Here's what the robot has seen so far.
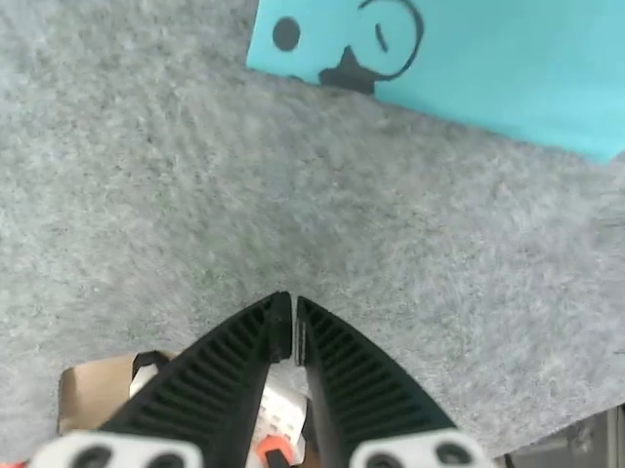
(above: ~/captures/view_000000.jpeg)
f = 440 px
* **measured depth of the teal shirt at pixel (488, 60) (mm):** 157
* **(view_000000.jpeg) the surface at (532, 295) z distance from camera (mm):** 218
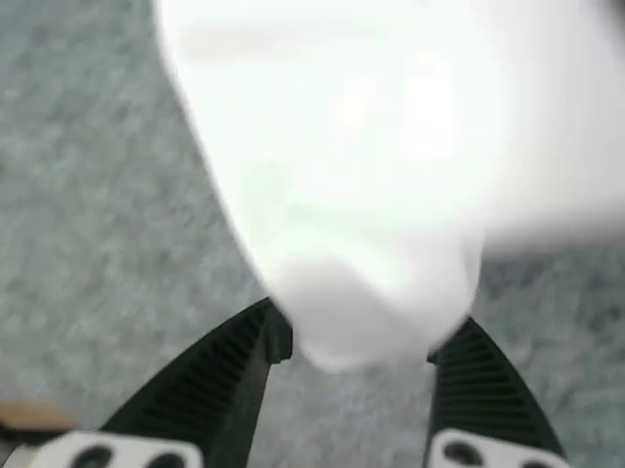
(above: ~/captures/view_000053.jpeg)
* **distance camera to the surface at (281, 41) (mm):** 106
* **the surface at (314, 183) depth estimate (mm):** 124
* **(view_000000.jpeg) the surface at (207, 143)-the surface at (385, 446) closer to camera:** surface at (385, 446)
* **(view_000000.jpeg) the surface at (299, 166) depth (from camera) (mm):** 196
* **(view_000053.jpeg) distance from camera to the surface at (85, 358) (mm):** 174
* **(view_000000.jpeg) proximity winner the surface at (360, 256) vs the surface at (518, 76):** surface at (518, 76)
